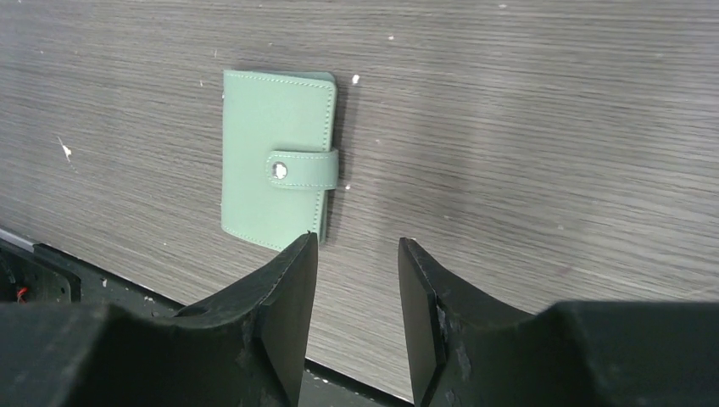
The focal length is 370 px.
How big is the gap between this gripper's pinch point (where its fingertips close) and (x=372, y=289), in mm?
87

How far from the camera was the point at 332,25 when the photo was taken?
20.7 cm

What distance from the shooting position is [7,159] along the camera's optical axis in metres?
0.353

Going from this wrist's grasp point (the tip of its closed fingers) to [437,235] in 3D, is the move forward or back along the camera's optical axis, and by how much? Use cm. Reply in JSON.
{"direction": "forward", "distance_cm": 5.7}

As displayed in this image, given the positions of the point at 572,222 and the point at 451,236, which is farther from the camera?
the point at 451,236

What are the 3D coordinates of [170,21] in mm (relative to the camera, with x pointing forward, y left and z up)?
(249, 131, 126)

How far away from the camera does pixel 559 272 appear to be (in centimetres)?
18.6

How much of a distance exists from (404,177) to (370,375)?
133 millimetres

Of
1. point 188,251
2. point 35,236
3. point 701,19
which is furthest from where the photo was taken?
point 35,236

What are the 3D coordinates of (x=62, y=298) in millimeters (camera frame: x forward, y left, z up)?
(343, 283, -88)

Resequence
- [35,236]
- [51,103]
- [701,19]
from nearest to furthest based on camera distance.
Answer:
[701,19], [51,103], [35,236]

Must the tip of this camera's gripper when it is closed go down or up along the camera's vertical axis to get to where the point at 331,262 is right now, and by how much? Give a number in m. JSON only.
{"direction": "down", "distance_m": 0.020}

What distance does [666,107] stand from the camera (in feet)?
0.518

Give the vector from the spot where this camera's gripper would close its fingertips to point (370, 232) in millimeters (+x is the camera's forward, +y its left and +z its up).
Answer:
(72, -8, 0)

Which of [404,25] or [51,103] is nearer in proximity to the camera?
[404,25]

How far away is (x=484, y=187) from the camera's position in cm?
19.2

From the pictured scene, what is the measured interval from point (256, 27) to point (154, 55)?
90mm

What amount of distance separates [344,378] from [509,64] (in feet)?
0.714

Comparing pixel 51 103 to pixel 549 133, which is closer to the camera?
pixel 549 133

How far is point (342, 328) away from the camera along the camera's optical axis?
0.242 metres

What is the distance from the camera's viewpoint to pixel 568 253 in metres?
0.183

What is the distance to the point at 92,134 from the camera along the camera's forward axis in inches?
11.81

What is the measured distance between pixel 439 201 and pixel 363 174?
0.047 m

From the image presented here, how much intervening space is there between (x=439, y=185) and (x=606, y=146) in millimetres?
80

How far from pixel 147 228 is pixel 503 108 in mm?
277

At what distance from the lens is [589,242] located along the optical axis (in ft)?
0.585

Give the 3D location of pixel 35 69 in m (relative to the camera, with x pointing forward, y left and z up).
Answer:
(0.313, 0.281, 0.117)
